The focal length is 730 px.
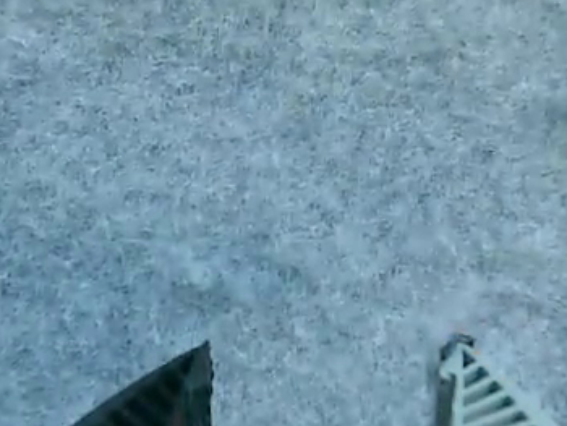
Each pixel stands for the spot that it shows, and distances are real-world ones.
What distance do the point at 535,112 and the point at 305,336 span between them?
75 mm

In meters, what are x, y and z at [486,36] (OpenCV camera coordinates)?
(0.048, -0.042, 0.178)

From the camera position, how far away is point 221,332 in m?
0.16

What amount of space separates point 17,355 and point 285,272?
0.209ft

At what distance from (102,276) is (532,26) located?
0.383 feet

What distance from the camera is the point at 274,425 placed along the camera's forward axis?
0.521 feet

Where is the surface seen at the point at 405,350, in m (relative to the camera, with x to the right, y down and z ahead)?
(0.027, 0.031, 0.162)

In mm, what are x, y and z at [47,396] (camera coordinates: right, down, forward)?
(-53, 41, 161)

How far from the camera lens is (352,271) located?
0.17 m

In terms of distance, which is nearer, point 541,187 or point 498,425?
point 498,425

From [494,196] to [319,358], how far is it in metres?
0.05

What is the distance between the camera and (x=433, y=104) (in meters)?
0.17

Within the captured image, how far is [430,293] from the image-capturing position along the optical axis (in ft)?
0.54

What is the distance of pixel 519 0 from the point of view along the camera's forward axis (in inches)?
7.09

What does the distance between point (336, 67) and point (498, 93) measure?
0.125 ft

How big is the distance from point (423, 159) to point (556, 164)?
0.099 ft

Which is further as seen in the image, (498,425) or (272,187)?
(272,187)

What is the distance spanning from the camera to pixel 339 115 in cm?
17.4

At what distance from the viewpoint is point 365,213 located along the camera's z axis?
0.17 metres

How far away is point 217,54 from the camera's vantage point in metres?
0.18
